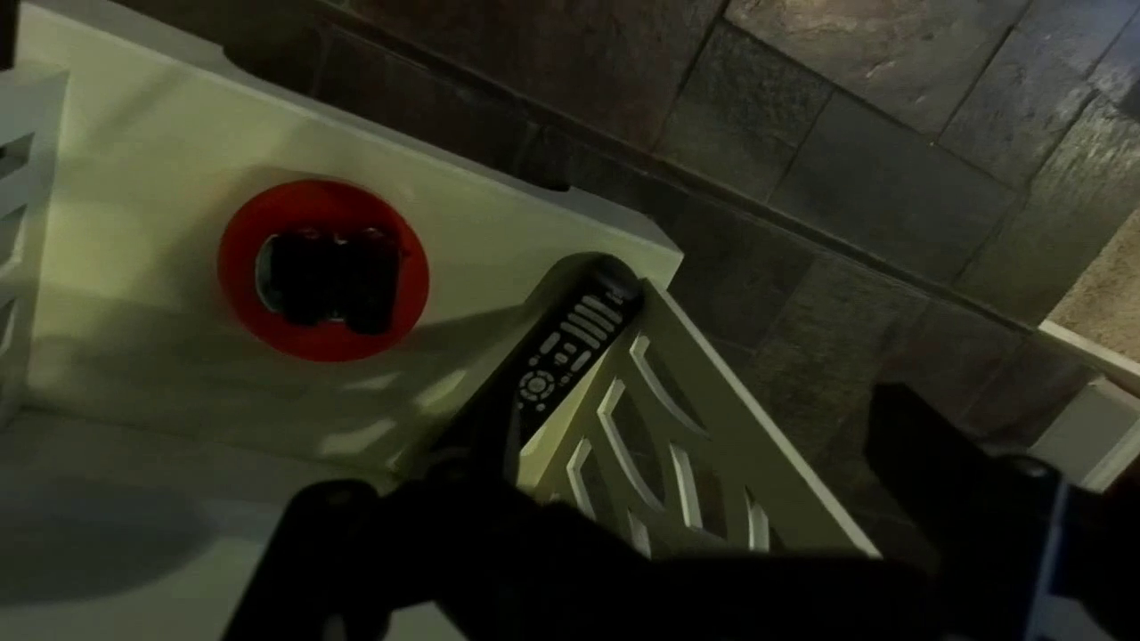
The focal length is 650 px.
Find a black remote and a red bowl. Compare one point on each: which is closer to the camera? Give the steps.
Black remote: pixel (565, 346), depth ≈ 47.6 cm
Red bowl: pixel (239, 266), depth ≈ 38.4 cm
Compare the depths: 38.4 < 47.6
Answer: red bowl
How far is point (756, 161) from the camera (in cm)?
67.8
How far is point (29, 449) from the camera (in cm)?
40.6
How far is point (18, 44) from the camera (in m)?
0.333
